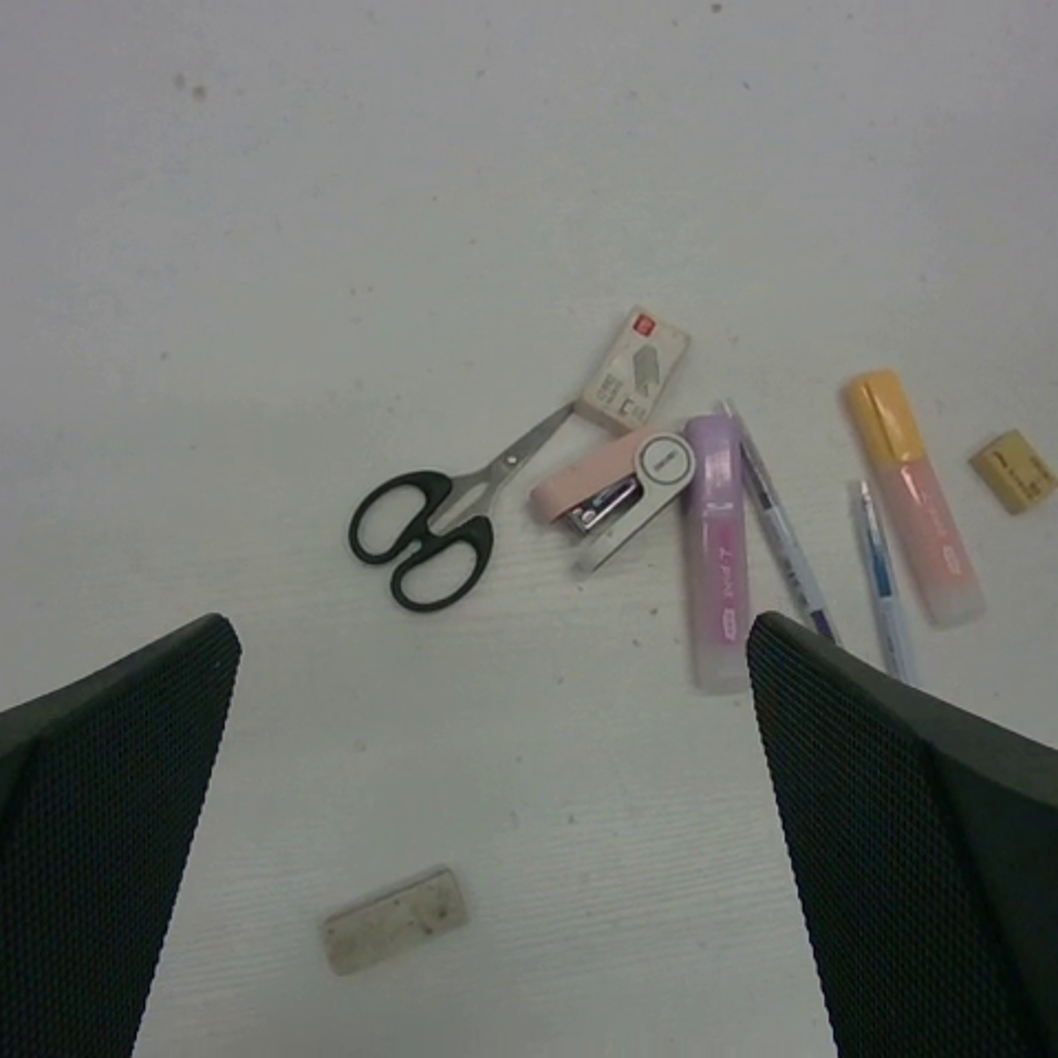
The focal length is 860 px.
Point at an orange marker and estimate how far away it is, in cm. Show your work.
Pixel: (913, 525)
Edges: (864, 373), (959, 622)
Apparent span = √((959 - 864)² + (622 - 373)²) = 267 px
Real span ≈ 11.9 cm
Depth = focal length · real span / apparent span = 860 · 11.9 / 267 = 38.3 cm
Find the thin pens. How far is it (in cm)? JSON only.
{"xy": [781, 541], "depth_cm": 37.5}
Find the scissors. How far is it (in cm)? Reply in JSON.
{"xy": [428, 519], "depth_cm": 36.8}
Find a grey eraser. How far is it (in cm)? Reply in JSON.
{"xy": [395, 922], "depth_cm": 32.7}
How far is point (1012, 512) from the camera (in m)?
0.39
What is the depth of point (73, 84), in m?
0.40
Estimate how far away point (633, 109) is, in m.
0.42
